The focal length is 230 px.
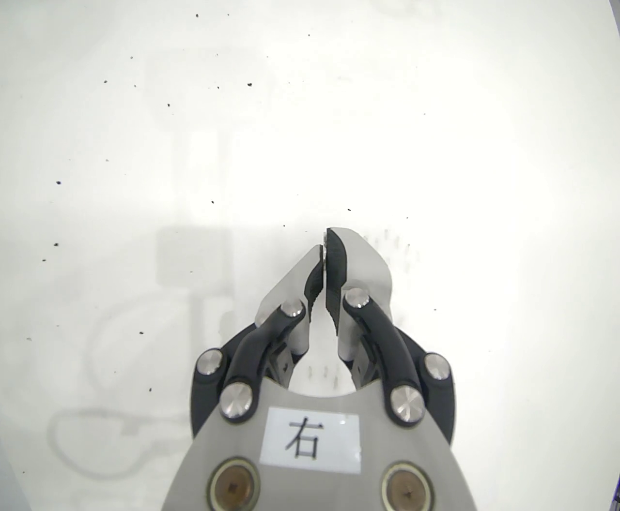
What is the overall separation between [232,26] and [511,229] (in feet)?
0.749

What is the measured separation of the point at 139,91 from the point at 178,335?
0.470 ft

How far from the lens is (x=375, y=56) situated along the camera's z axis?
0.471ft

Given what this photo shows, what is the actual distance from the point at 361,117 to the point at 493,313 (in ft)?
0.536

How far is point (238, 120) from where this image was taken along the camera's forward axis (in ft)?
0.436

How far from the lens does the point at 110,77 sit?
12.2 centimetres

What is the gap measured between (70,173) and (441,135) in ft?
0.749

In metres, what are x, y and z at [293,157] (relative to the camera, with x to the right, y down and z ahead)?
(-0.010, -0.050, 0.137)

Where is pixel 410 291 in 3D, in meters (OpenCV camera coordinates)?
(0.064, 0.032, 0.147)

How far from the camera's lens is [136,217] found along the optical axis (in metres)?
0.126

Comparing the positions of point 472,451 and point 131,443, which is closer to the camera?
point 131,443

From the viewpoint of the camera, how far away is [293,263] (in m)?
0.136

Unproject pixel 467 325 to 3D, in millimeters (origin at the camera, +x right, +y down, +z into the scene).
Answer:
(108, 58, 155)

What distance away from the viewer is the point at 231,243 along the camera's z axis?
5.25 inches

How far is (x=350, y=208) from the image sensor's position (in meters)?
0.141

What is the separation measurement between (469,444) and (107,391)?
252mm

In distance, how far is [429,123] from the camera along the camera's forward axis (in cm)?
14.9

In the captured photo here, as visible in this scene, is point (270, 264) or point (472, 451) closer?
point (270, 264)

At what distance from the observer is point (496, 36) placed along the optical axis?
0.517 ft

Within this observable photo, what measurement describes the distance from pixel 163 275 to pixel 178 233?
0.026m
